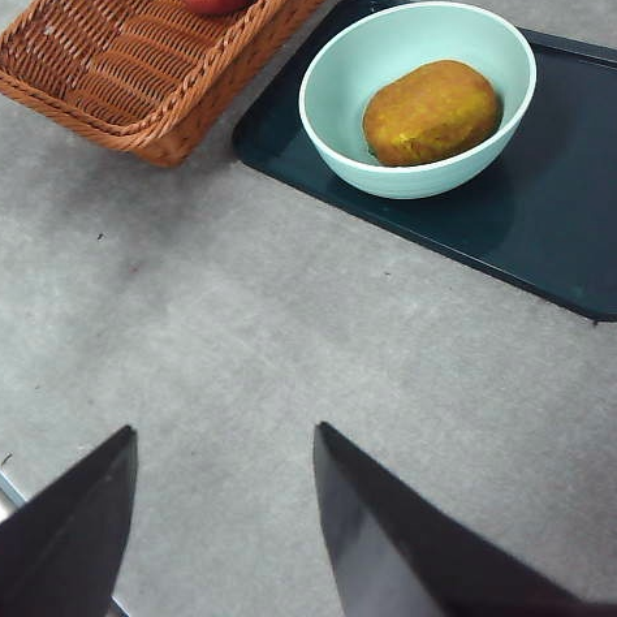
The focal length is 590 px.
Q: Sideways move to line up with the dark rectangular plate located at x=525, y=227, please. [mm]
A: Right: 162mm
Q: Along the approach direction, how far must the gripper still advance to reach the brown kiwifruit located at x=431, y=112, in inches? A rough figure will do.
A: 9in
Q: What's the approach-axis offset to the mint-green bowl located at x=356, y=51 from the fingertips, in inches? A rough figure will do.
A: 11in
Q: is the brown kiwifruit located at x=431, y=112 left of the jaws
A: No
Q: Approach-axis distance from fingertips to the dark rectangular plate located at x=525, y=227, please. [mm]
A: 206mm
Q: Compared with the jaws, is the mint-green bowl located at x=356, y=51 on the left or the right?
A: Right
